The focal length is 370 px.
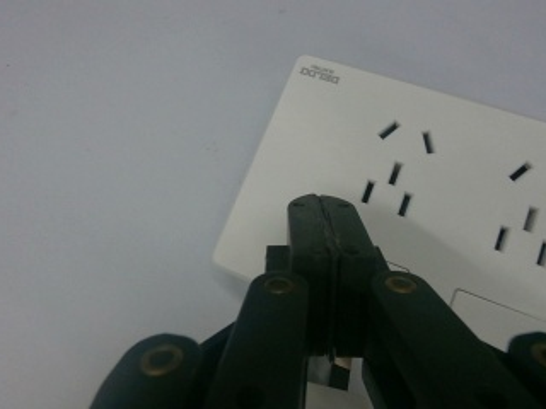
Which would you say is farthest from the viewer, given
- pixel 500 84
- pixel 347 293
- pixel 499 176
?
pixel 500 84

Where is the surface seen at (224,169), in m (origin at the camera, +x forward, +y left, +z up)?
(0.161, 0.021, 0.015)

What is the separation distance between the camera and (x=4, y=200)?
176 millimetres

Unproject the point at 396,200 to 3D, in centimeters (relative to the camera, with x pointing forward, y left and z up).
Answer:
(12.2, -4.1, 0.1)

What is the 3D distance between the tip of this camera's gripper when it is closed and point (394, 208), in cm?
3.0

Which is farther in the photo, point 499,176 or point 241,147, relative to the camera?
point 241,147

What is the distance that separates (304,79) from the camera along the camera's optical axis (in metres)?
0.138

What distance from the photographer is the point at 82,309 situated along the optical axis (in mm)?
157

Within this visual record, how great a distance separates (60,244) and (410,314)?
0.156 metres

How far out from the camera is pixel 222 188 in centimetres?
15.9

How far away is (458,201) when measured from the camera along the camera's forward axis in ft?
0.390

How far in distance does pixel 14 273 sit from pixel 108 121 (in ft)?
0.259

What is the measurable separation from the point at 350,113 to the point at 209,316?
0.095 meters

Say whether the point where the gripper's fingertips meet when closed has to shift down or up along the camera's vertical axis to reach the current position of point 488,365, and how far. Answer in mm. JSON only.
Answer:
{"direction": "down", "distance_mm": 17}

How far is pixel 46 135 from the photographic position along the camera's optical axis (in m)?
0.180

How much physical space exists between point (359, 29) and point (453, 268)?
0.375 ft

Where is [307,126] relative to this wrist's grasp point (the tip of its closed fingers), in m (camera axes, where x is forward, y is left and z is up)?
(0.021, 0.000, 0.034)

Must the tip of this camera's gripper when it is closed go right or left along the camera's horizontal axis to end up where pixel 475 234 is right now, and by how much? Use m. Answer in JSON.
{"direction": "right", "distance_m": 0.052}

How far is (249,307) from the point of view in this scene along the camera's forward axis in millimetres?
66

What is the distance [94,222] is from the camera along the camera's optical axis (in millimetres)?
165

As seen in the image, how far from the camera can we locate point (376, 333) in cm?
7.1

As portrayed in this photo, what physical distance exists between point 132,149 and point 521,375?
0.533ft

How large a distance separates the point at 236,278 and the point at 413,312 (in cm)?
9.6

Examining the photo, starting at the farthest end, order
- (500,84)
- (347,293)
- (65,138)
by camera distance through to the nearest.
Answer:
(65,138), (500,84), (347,293)

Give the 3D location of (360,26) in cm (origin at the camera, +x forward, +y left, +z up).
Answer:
(16.7, -4.0, 8.2)

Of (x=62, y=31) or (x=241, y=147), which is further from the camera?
(x=62, y=31)

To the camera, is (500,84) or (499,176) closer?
(499,176)
